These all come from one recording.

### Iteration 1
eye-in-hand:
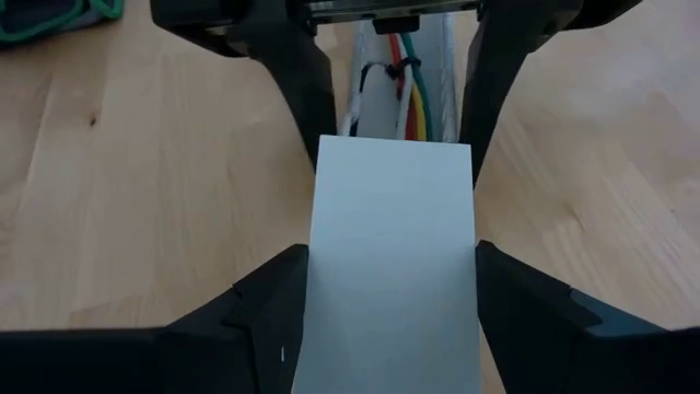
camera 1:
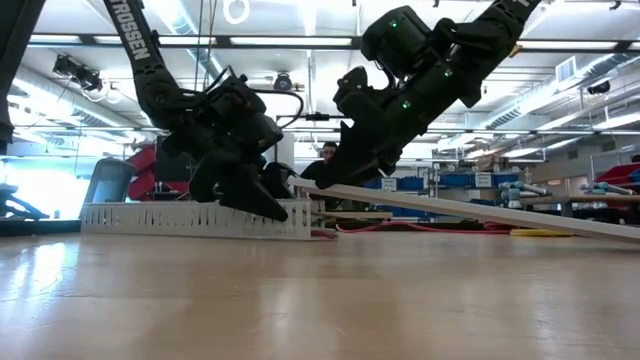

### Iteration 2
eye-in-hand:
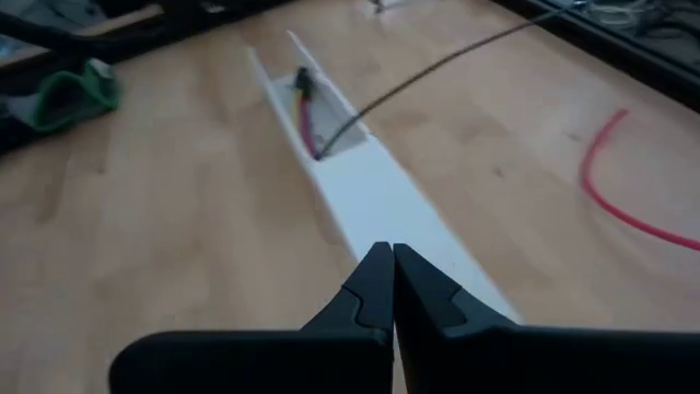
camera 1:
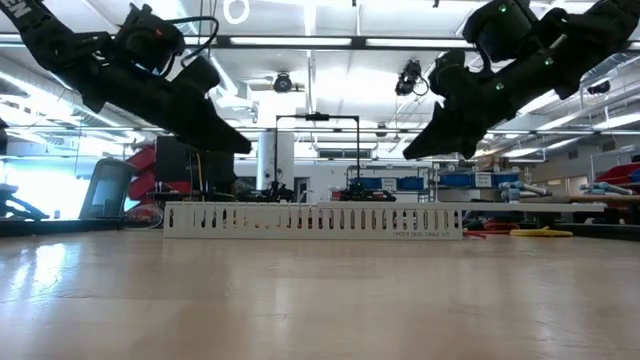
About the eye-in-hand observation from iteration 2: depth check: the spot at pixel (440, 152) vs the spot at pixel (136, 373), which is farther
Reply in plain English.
The spot at pixel (440, 152) is farther.
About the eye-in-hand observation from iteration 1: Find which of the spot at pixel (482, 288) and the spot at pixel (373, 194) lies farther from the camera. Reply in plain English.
That would be the spot at pixel (373, 194).
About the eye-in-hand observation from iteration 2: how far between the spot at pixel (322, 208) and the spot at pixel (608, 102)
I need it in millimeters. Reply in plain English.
approx 254 mm
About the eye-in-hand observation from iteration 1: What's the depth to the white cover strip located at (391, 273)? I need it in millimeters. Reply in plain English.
It's about 110 mm away.
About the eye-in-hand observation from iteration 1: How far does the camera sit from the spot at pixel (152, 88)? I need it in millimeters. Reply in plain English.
I'd estimate 252 mm.
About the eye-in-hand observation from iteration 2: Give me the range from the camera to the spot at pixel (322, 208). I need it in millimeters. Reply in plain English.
Roughly 277 mm from the viewpoint.
